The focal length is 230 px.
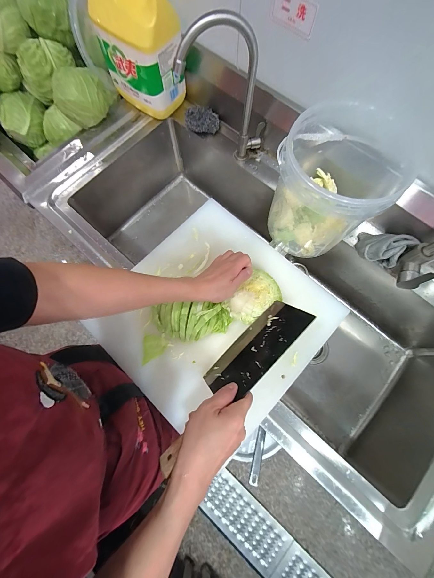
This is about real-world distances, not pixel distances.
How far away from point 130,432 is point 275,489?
118.1 centimetres

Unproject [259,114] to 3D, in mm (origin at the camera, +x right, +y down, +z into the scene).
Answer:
(108, -451, 605)

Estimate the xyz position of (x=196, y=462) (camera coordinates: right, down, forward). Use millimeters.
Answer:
(-23, 197, 268)

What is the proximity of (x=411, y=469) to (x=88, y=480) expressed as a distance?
26.47 inches

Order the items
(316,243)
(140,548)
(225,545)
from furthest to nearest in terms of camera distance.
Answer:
(225,545) > (316,243) > (140,548)

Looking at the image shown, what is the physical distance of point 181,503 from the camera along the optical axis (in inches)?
10.03

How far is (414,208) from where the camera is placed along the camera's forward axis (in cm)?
60.5

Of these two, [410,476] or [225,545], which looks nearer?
[410,476]

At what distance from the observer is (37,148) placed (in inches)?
31.40

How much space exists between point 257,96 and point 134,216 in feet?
1.834

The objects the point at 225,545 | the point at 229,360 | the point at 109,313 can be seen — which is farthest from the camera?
the point at 225,545

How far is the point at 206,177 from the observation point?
3.030 feet

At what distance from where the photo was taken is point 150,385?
48.3 centimetres

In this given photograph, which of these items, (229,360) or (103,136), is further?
(103,136)

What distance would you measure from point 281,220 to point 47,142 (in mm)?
818

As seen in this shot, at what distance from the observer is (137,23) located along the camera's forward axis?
1.690 feet

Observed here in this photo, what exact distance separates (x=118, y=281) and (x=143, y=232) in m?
0.621

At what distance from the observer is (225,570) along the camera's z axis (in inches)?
42.15

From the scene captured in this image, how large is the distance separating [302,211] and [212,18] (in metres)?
0.387

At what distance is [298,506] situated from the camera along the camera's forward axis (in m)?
1.134

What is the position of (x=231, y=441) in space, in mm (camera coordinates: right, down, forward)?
(17, 187, 288)

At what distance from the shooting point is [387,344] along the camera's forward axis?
2.544 ft

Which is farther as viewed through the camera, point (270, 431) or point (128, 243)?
point (128, 243)
